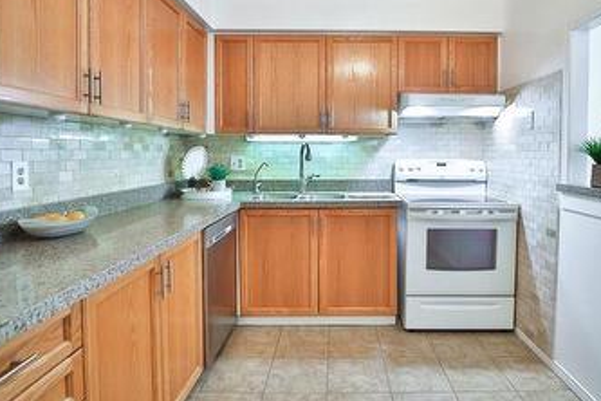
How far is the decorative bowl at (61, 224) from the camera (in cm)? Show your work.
Edge pixels: (17, 226), (97, 214)
Real size ≈ 29.6 cm
Apparent size = √((97 - 17)² + (226 - 214)²) = 81 px
Focal length ≈ 350 px
Distance from the camera = focal length · real size / apparent size = 350 · 29.6 / 81 = 127.9 cm
